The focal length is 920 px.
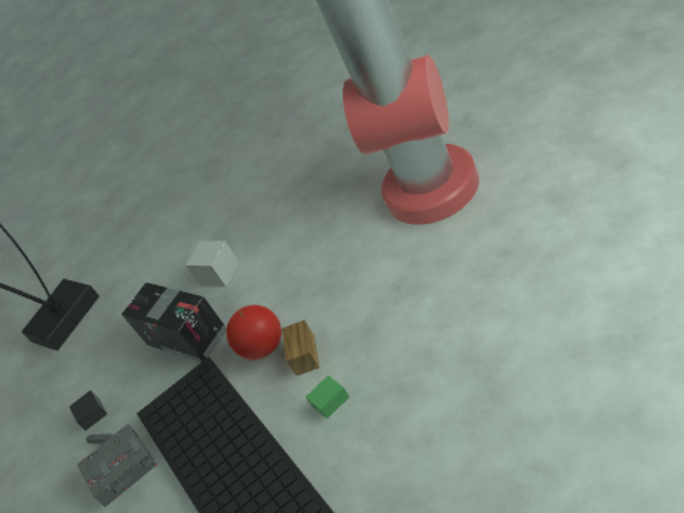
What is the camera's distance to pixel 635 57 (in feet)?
4.58

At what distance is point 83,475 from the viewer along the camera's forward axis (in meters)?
1.19

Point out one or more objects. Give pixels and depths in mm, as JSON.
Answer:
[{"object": "box", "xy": [116, 464], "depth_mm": 1185}, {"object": "keyboard", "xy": [257, 504], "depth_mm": 1077}, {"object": "block", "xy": [327, 396], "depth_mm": 1141}]

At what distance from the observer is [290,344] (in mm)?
1208

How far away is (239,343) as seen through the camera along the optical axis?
121.6 cm

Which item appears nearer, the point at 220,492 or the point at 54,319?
the point at 220,492

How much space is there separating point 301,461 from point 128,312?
1.215ft

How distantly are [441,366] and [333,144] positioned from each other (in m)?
0.53

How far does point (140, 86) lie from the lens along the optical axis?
1.94 metres

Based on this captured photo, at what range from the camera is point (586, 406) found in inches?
40.43

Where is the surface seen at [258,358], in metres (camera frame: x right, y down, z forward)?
(-0.113, 0.138, 1.232)

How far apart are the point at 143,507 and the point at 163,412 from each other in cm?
13.6

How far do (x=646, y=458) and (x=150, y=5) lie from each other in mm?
1674

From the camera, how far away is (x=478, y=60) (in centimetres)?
153.8

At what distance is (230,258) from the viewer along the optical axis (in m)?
1.40

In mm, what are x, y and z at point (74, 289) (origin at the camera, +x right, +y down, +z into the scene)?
(-441, 55, 1478)
